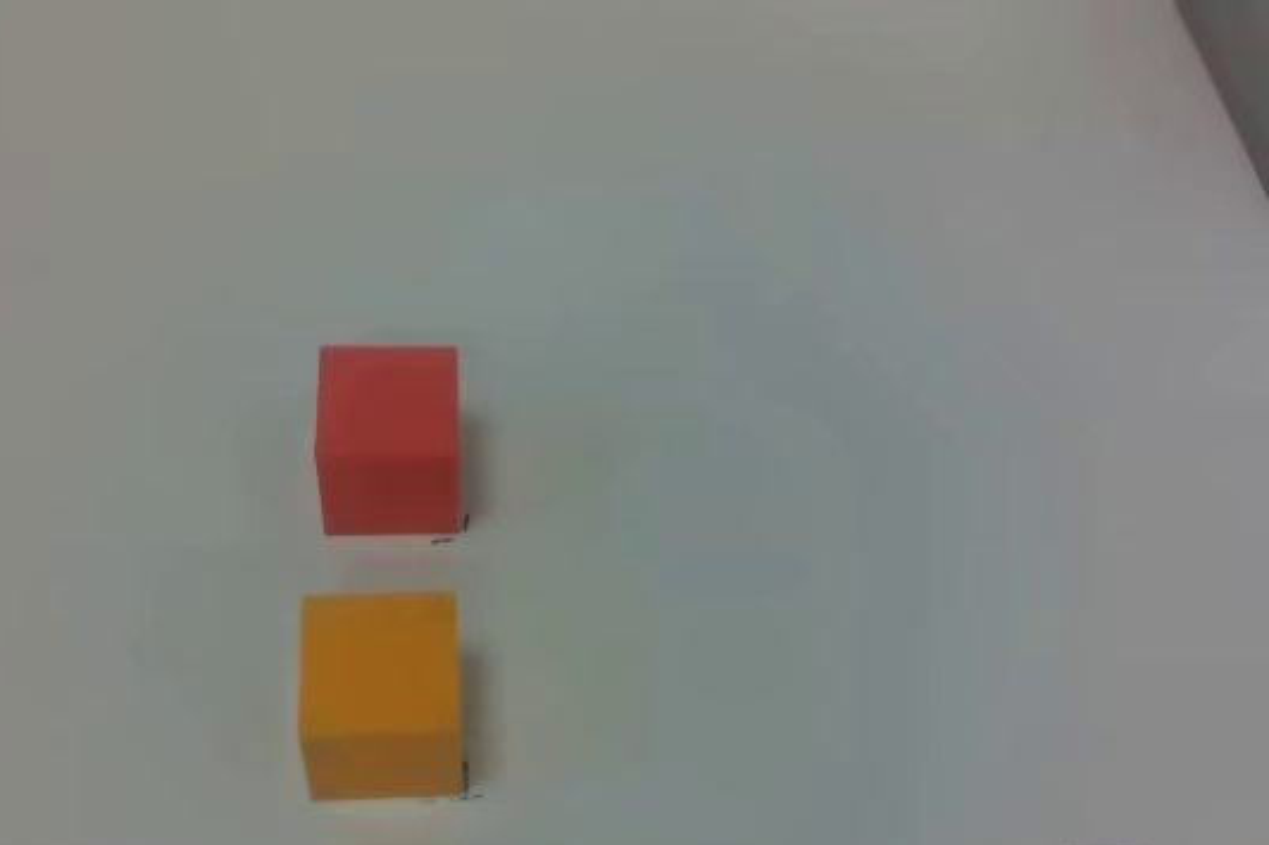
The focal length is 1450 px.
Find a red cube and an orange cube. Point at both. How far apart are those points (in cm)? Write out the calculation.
Red cube: at (386, 439), depth ≈ 41.1 cm
Orange cube: at (382, 691), depth ≈ 36.5 cm
Difference in the image plane ≈ 6.8 cm
Depth difference = 41.1 − 36.5 = 4.6 cm
Straight-line distance = √(difference in the image plane² + depth difference²) = √(6.8² + 4.6²) = 8.2 cm
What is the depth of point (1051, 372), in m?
0.488
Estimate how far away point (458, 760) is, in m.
0.375
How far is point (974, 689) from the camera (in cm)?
41.6
